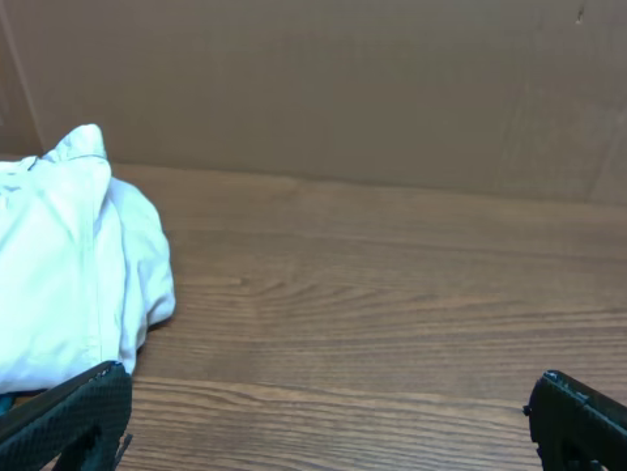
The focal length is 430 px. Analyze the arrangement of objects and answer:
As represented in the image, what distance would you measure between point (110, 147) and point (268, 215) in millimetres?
286

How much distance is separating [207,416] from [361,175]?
1.384 feet

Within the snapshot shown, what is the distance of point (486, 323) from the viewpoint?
0.365 metres

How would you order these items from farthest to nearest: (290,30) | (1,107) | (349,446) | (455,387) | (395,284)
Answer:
(1,107) → (290,30) → (395,284) → (455,387) → (349,446)

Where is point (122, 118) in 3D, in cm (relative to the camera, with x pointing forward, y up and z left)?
(60.7, 16.4, 26.8)

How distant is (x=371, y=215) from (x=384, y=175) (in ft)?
0.348

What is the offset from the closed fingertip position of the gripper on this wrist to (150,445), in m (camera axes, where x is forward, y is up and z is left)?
(0.162, -0.092, 0.101)

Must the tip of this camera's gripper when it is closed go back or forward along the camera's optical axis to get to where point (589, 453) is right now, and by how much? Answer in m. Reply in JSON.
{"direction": "back", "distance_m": 0.022}

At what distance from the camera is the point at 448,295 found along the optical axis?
1.307 ft

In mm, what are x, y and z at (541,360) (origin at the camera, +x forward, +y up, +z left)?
(330, -100, -183)

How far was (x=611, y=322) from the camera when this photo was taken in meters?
0.373

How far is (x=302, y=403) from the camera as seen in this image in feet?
0.941

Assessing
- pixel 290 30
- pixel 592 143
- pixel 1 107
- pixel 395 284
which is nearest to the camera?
pixel 395 284

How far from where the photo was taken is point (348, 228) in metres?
0.500

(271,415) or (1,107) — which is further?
(1,107)

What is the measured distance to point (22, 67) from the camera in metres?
0.584

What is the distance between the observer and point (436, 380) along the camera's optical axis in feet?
1.015

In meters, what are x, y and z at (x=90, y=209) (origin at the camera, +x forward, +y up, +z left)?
(0.343, 0.020, 0.176)

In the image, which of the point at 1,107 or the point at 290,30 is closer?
the point at 290,30

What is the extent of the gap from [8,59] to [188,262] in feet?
1.364

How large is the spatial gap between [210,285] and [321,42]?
333 mm

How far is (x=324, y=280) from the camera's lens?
41.0 centimetres

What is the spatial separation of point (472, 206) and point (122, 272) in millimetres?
446

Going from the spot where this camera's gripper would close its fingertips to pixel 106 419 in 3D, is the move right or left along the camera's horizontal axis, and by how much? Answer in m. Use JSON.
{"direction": "left", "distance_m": 0.046}

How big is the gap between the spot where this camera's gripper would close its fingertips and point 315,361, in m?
0.233

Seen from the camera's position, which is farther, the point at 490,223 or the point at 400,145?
the point at 400,145

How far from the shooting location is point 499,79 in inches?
20.88
